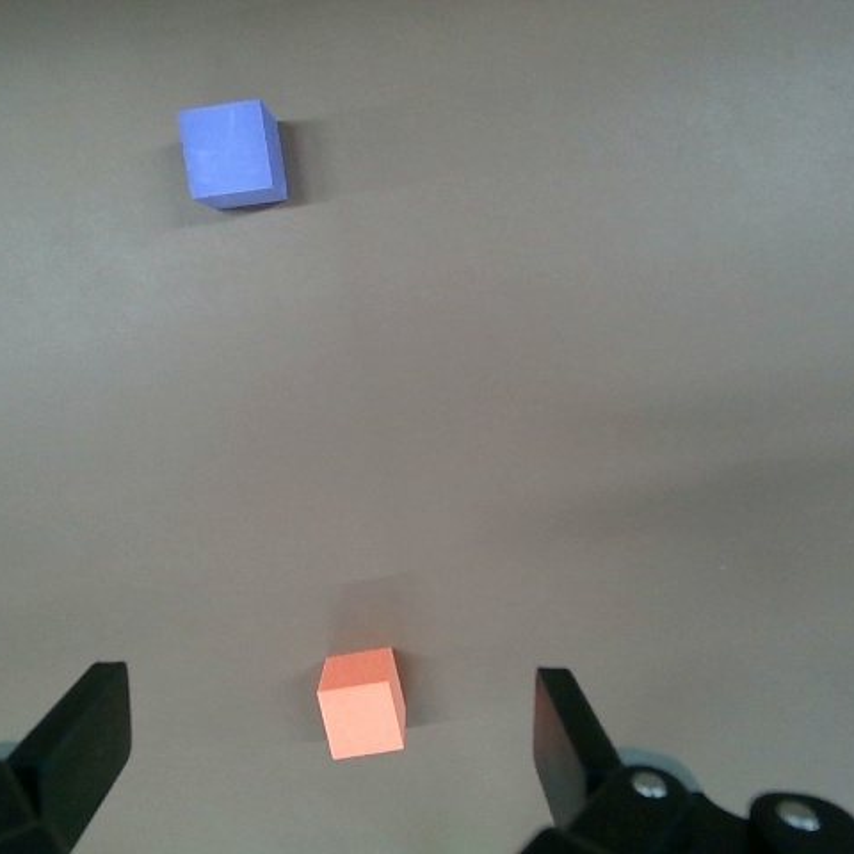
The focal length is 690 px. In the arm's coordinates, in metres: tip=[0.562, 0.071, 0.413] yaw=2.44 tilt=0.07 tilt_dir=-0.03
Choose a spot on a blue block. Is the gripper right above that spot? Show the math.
Blue block: at (230, 141)
Spot straight below the gripper: (392, 422)
Error right in the picture ≈ -0.109 m
Error up in the picture ≈ 0.211 m
Picture right, in the arm's axes = (cos(yaw), sin(yaw)) = (cos(2.44), sin(2.44)) = (-0.764, 0.645)
Picture up, in the arm's axes = (-sin(yaw), cos(yaw)) = (-0.645, -0.764)
Move = error right × picture right + error up × picture up = -0.109 × (-0.764, 0.645) + 0.211 × (-0.645, -0.764) = (-0.053, -0.232) m
New position = tip + move = (0.562, 0.071) + (-0.053, -0.232) = (0.509, -0.161) m
Length of the move = √((-0.053)² + (-0.232)²) = 0.238 m
Lined up (within 0.02 m)? 0.238 ≥ 0.02, so no
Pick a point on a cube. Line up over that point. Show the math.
Cube: at (362, 692)
Spot straight below the gripper: (392, 422)
Error right in the picture ≈ -0.025 m
Error up in the picture ≈ -0.215 m
Picture right, in the arm's axes = (cos(yaw), sin(yaw)) = (cos(2.44), sin(2.44)) = (-0.764, 0.645)
Picture up, in the arm's axes = (-sin(yaw), cos(yaw)) = (-0.645, -0.764)
Move = error right × picture right + error up × picture up = -0.025 × (-0.764, 0.645) + (-0.215) × (-0.645, -0.764) = (0.158, 0.148) m
New position = tip + move = (0.562, 0.071) + (0.158, 0.148) = (0.720, 0.219) m
Length of the move = √(0.158² + 0.148²) = 0.216 m
Already lined up (within 0.02 m)? 0.216 ≥ 0.02, so no
